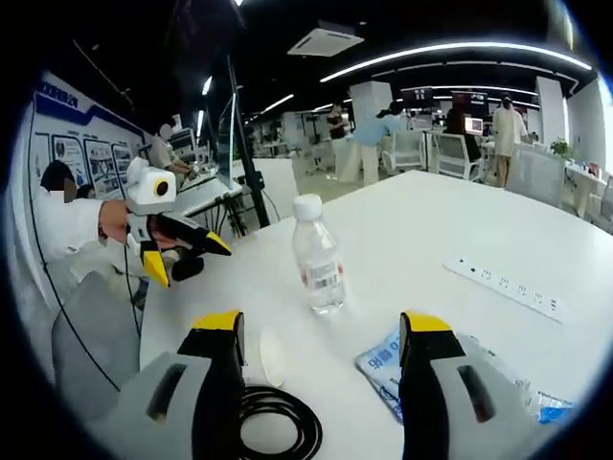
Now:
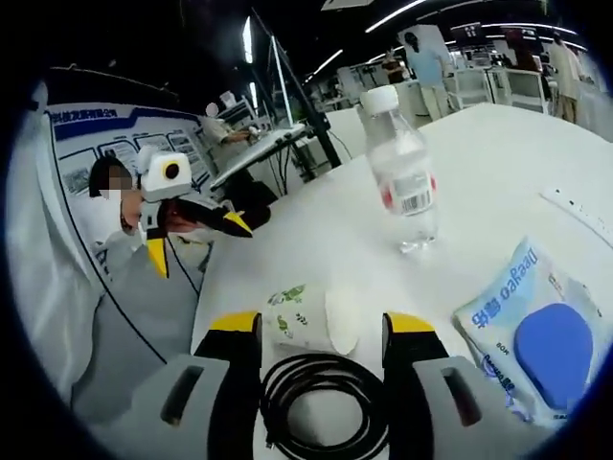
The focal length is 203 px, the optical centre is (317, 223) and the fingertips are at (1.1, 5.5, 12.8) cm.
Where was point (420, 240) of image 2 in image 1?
[330, 305]
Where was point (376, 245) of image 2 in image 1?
[295, 307]
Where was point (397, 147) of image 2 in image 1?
[315, 244]
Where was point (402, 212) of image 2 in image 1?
[315, 288]
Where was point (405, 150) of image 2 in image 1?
[321, 247]
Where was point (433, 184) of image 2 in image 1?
[340, 270]
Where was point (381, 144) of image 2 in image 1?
[304, 239]
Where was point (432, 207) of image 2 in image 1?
[339, 284]
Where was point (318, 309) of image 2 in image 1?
[255, 355]
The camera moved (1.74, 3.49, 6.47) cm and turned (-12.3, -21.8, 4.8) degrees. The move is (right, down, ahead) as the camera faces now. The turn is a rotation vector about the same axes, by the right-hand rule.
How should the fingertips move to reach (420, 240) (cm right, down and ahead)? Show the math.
Match in image 1: (330, 305)
Lens distortion: too large to triangulate
Estimated depth ≈ 19.4 cm
Right of the camera ≈ 10.9 cm
Down from the camera ≈ 1.8 cm
From the fingertips = (right, down, depth) - fingertips = (10.9, 1.8, 19.4) - (1.1, 5.5, 12.8) = (9.8, -3.7, 6.6) cm
Between the fingers? no
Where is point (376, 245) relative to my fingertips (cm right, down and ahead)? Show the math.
Match in image 1: (295, 307)
Lens distortion: too large to triangulate
Estimated depth ≈ 25.0 cm
Right of the camera ≈ 7.5 cm
Down from the camera ≈ 2.8 cm
From the fingertips = (right, down, depth) - fingertips = (7.5, 2.8, 25.0) - (1.1, 5.5, 12.8) = (6.4, -2.7, 12.2) cm
Between the fingers? no
